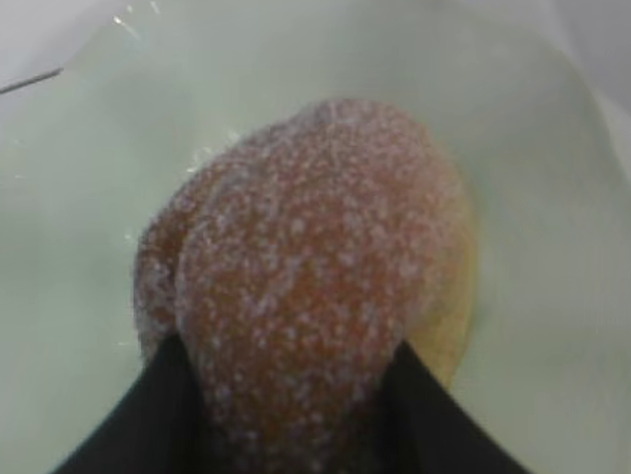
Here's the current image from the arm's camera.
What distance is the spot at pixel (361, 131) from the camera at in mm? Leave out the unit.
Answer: 120
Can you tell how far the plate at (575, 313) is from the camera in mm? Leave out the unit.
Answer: 246
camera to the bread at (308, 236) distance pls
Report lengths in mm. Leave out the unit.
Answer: 104
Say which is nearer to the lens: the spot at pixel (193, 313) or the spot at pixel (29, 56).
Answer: spot at pixel (193, 313)
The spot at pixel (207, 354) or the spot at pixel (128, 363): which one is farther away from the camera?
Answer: spot at pixel (128, 363)
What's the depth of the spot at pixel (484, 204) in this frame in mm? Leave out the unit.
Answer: 266
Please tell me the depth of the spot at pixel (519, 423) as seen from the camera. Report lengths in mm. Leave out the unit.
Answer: 259
